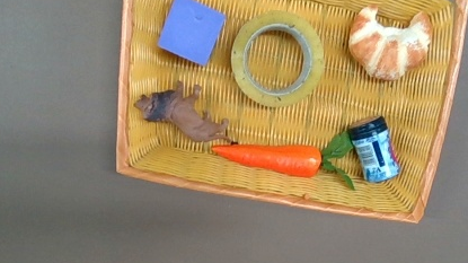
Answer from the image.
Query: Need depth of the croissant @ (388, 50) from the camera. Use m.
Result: The croissant @ (388, 50) sits about 0.524 metres away.
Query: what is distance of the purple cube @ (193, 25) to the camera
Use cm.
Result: It's roughly 49.0 centimetres from the lens.
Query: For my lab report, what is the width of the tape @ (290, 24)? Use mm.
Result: Best guess: 110 millimetres.
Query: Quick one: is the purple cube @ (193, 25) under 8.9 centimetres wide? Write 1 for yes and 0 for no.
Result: 1
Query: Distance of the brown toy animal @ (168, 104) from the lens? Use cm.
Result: It's roughly 52.2 centimetres from the lens.
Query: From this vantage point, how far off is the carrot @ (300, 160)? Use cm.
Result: Roughly 56.8 centimetres.
